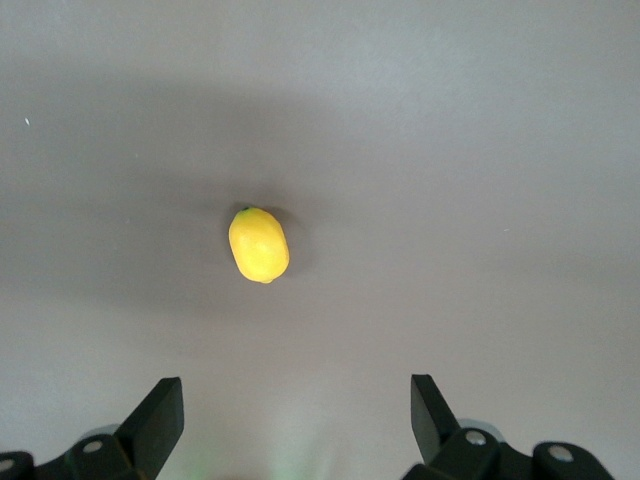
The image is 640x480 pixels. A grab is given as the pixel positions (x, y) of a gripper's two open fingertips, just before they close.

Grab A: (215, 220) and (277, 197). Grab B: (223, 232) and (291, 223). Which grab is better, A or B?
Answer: B

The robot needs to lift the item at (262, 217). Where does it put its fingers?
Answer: [[228, 252], [294, 233]]

